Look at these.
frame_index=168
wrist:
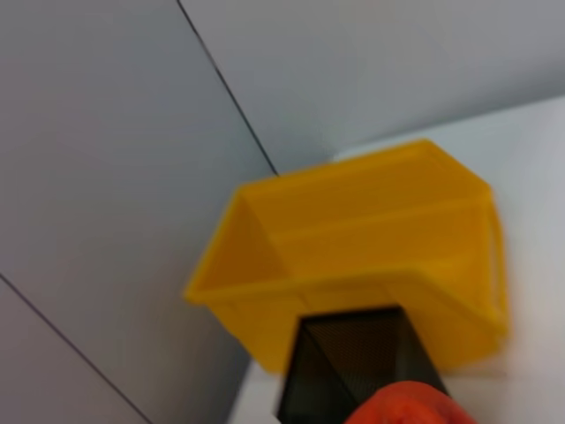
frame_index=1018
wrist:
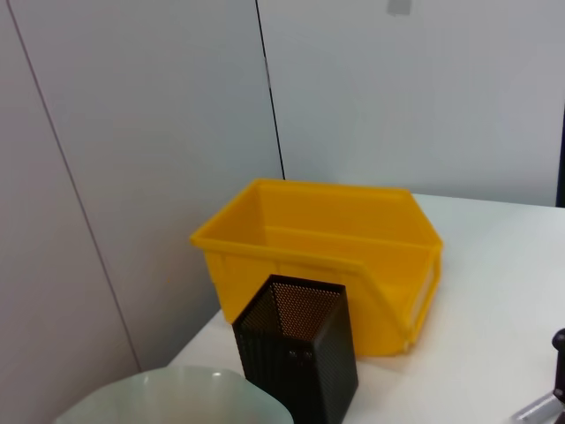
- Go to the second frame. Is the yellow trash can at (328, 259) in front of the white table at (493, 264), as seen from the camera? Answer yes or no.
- yes
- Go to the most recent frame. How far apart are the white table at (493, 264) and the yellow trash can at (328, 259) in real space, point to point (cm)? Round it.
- roughly 26 centimetres
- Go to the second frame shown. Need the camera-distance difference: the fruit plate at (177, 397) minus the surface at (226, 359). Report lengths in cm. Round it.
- roughly -9 centimetres
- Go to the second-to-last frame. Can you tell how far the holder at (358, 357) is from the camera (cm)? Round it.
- roughly 36 centimetres
